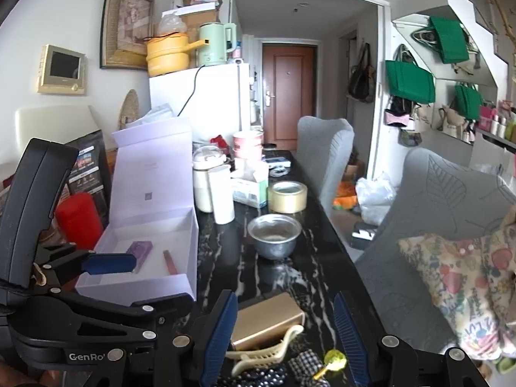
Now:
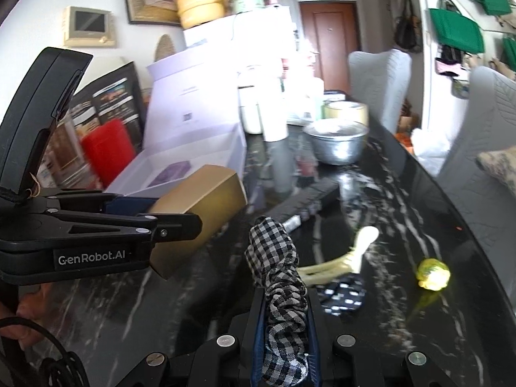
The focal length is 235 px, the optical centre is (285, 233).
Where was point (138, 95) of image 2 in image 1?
[104, 162]
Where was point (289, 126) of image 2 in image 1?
[236, 204]
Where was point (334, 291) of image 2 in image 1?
[265, 373]
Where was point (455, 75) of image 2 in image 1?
[403, 126]
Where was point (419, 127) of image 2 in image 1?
[364, 175]
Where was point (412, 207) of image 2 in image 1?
[330, 300]
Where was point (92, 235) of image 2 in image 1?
moved
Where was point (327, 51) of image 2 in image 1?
[282, 95]
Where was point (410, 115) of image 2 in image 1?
[356, 163]
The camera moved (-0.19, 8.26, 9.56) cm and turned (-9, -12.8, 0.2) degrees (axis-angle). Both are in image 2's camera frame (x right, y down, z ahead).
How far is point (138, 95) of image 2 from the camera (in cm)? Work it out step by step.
Same point in image 1: (104, 162)
Lens distortion: too large to triangulate
Depth by eye ≈ 39.2 cm
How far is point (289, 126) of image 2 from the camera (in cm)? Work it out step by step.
Same point in image 1: (236, 204)
Lens distortion: too large to triangulate
Depth by eye ≈ 53.2 cm
